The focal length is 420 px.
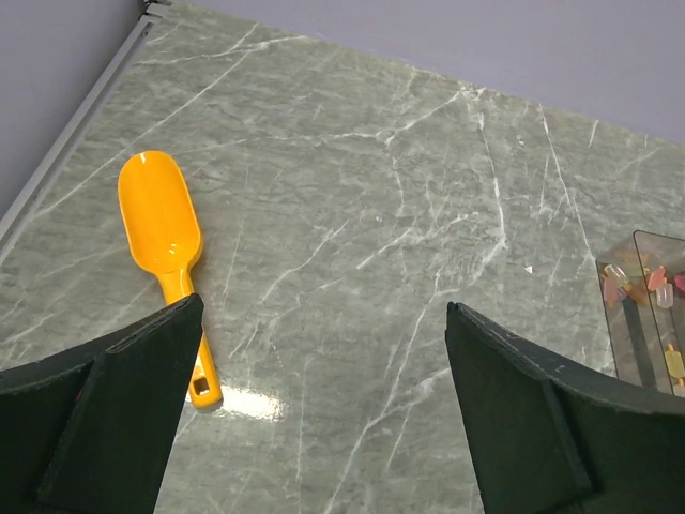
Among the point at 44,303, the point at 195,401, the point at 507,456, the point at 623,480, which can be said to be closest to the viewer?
the point at 623,480

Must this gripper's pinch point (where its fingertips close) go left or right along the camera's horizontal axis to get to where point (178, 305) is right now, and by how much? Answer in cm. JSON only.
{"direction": "left", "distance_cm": 4.6}

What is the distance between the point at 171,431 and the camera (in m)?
0.124

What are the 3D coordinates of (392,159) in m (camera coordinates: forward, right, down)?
(0.502, 0.061, -0.121)

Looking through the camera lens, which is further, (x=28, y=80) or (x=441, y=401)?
(x=28, y=80)

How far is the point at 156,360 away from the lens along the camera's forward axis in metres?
0.112

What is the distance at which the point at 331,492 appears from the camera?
32.8 centimetres

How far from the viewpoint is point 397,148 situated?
0.511 metres

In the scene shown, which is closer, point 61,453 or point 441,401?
point 61,453

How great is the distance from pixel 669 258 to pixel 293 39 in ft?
1.840

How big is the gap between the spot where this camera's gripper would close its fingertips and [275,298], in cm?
25.2

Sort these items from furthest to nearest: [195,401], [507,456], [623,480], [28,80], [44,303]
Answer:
1. [28,80]
2. [44,303]
3. [195,401]
4. [507,456]
5. [623,480]

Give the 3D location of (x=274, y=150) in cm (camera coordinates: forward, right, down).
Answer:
(47.5, -7.5, -12.4)

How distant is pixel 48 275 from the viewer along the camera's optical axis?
36.4 cm

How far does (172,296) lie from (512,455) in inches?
11.84

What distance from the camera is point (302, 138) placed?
0.490 m

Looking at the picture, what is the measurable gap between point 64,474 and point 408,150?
490 millimetres

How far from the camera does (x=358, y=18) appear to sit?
55.5cm

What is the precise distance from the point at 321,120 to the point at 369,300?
23.7cm

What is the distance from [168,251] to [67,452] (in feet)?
0.971

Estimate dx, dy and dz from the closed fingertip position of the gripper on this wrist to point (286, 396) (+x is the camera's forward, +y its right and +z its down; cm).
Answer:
(20.6, -4.1, 9.8)

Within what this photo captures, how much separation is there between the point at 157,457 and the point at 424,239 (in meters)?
0.377

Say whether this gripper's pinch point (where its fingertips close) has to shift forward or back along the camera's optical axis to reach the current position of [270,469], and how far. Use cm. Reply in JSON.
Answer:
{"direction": "forward", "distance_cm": 17.9}

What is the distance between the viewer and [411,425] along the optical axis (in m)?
0.363

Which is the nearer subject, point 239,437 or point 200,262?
point 239,437

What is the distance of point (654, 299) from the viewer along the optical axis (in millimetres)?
477

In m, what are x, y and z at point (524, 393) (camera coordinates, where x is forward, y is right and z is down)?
(0.087, 0.038, 0.028)
